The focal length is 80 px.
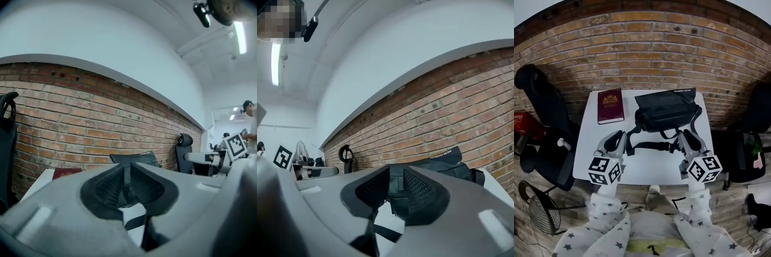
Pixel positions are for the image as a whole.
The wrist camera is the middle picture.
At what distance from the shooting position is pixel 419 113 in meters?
0.483

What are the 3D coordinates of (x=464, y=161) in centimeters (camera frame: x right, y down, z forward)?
(42.9, 19.1, 29.3)

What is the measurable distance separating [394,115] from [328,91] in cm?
163.3

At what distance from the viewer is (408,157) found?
20.45 inches

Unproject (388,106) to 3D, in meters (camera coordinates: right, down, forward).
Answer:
(0.019, -0.179, 0.648)

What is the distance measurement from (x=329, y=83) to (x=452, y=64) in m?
1.989

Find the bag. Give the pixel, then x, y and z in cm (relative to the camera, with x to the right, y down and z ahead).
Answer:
[446,161], at (20.1, 11.4, 20.7)

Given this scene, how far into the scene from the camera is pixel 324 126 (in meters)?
1.405

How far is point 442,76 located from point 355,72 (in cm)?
83.8

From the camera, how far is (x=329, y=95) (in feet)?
4.182

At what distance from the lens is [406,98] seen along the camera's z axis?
54.4 cm

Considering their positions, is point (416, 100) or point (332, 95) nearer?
point (416, 100)

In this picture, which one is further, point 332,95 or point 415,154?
point 332,95

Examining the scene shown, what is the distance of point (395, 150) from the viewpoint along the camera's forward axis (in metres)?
0.590

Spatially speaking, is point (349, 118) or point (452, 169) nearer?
point (452, 169)

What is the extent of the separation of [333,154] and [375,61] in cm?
173.8

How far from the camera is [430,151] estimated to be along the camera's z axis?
42.8 cm

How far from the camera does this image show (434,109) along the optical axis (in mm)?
418
